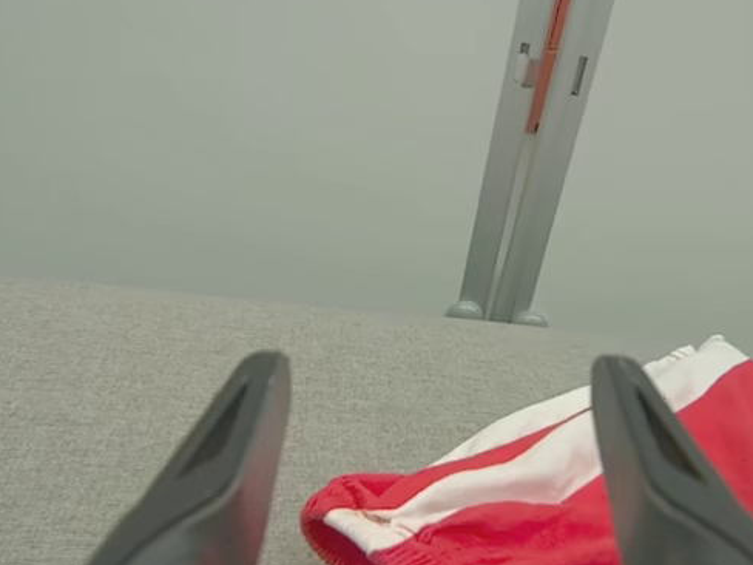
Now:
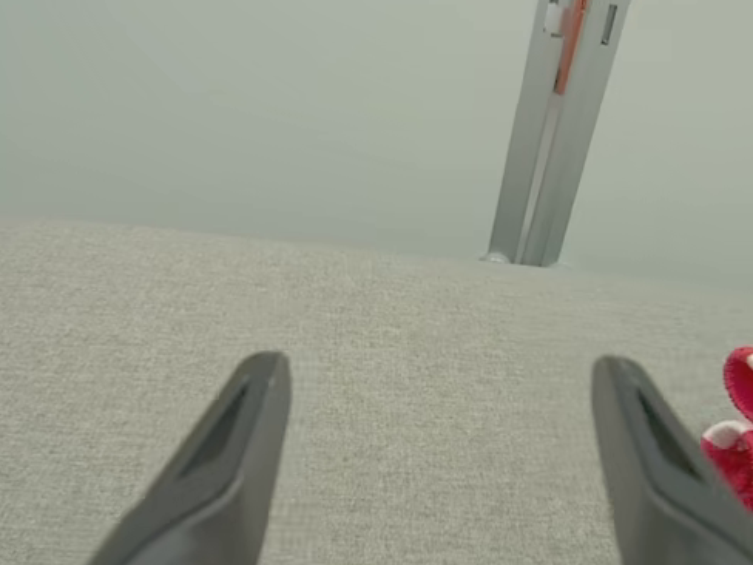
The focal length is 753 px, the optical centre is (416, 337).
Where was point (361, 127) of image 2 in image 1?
[331, 171]
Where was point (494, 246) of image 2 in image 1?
[465, 293]
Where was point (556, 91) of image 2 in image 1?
[529, 132]
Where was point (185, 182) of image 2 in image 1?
[150, 227]
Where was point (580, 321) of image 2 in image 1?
[554, 387]
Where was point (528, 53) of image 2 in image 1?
[499, 99]
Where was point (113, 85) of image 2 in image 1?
[75, 129]
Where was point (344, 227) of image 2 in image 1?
[314, 272]
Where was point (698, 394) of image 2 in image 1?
hidden
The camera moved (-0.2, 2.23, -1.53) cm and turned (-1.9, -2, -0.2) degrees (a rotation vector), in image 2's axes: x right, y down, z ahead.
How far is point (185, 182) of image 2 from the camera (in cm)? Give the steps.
Match in image 1: (150, 227)
Lens distortion: small
Without the rotation = (150, 227) rotated by (1.9, 2, 0.2) degrees = (178, 202)
Disparity in y = 202 − 182 = 20 px
Pixels from centre = 202 − 337 = -135 px
Depth = (focal length × move down − pixels from centre × move ahead) / disparity = (753 × 2.23 − (-135) × (-1.53)) / 20 = (1679.19 − 206.55) / 20 = 1472.64 / 20 = 73.6 cm
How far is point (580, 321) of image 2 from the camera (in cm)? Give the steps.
Match in image 1: (554, 387)
Lens distortion: small
Without the rotation = (554, 387) rotated by (1.9, 2, 0.2) degrees = (581, 363)
Disparity in y = 363 − 321 = 42 px
Pixels from centre = 363 − 337 = 26 px
Depth = (focal length × move down − pixels from centre × move ahead) / disparity = (753 × 2.23 − 26 × (-1.53)) / 42 = (1679.19 − (-39.78)) / 42 = 1718.97 / 42 = 40.9 cm
